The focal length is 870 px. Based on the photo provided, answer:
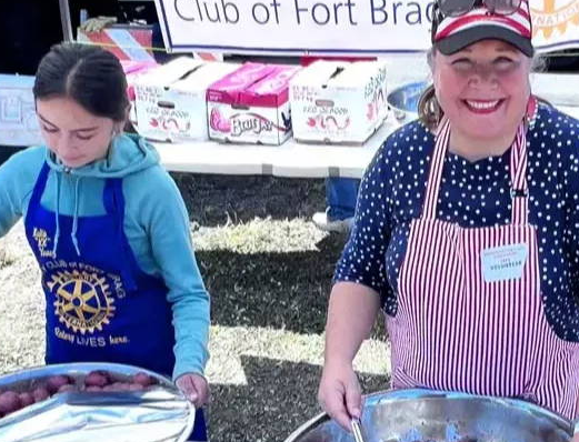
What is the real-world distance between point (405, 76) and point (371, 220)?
5.27 m

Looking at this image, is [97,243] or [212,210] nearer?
[97,243]

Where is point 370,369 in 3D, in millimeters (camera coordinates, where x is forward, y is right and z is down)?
(3806, 354, 646)

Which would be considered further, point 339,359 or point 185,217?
point 185,217

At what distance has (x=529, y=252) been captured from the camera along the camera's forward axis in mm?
1609

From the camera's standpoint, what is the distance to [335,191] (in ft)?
15.4

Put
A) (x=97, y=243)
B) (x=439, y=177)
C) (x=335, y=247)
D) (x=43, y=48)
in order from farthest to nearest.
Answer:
(x=43, y=48) > (x=335, y=247) > (x=97, y=243) > (x=439, y=177)

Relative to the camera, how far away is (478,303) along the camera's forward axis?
167 cm

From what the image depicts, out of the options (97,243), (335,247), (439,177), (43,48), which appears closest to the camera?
(439,177)

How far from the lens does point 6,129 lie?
5188mm

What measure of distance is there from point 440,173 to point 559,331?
39cm

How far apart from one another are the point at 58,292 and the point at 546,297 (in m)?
1.16

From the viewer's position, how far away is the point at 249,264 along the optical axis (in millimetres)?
4786

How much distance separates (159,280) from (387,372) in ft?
6.12

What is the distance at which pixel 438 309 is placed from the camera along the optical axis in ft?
5.64

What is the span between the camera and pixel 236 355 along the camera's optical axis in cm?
402

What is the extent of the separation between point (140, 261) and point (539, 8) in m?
2.30

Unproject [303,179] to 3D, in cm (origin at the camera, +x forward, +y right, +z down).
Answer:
(583, 10, -28)

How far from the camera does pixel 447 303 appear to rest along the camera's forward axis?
1704 millimetres

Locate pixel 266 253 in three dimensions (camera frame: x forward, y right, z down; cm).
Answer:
(489, -13, 18)

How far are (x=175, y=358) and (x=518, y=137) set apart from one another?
3.28 feet

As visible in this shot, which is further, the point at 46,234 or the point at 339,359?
the point at 46,234

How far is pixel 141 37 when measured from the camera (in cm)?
536
